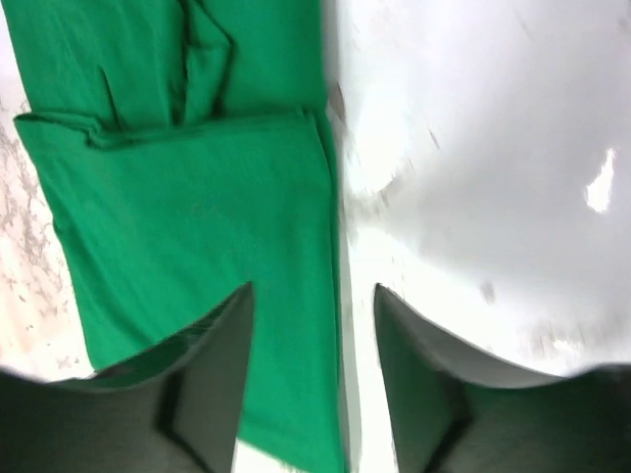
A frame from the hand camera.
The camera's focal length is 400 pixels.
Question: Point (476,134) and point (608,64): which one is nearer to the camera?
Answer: point (608,64)

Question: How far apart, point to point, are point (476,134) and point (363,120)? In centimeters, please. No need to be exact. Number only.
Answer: 4

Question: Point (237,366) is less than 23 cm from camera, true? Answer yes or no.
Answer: Yes.

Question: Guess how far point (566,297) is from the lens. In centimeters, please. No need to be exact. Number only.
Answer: 14

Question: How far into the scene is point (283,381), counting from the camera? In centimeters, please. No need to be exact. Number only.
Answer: 21

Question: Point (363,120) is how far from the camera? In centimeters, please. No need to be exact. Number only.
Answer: 15

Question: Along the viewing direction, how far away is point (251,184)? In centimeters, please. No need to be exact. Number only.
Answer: 18

